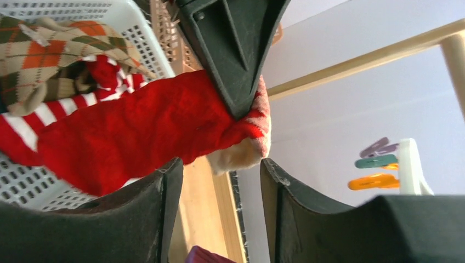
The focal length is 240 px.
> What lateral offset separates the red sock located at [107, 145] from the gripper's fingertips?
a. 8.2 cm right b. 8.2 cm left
b
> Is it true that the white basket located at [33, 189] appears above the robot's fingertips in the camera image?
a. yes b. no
b
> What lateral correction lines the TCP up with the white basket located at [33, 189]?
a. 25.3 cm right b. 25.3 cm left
b
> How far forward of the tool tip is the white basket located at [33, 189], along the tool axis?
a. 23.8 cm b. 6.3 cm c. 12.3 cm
b
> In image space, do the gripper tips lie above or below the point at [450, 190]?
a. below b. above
b
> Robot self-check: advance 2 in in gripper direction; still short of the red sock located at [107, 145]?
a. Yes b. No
b
